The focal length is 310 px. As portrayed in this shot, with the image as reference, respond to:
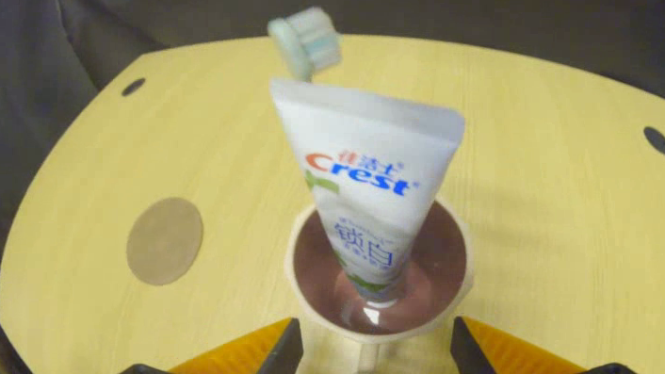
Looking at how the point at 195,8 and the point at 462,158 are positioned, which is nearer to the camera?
the point at 462,158

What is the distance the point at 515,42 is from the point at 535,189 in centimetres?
25.5

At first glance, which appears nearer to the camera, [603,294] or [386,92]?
[603,294]

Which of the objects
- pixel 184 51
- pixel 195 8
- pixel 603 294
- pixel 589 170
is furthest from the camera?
pixel 184 51

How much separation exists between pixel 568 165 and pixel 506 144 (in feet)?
0.23

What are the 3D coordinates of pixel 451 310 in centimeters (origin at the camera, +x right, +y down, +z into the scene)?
(4.2, 5.1, 9.5)

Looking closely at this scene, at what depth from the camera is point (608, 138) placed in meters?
0.23

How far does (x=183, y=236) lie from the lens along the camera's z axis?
253 millimetres

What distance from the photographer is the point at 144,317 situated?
216mm

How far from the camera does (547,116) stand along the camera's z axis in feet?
0.85

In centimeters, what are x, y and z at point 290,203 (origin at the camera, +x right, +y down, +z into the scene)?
(-3.5, 1.6, 25.2)

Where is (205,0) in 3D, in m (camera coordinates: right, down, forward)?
(-0.230, -0.353, 0.382)

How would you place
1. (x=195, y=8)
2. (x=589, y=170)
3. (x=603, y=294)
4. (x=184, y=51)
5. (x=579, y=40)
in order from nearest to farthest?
(x=603, y=294) < (x=589, y=170) < (x=579, y=40) < (x=195, y=8) < (x=184, y=51)

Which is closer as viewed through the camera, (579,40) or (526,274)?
(526,274)

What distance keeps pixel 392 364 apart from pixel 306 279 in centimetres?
10.7

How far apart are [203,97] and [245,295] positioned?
29.8 cm

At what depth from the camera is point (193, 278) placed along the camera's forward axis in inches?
9.04

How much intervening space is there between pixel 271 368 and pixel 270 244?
141 millimetres

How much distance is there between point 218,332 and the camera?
0.20 metres

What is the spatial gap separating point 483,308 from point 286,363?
0.14m

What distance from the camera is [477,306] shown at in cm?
17.9

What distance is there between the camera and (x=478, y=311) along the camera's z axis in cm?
17.6

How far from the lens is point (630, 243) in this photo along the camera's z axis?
165mm
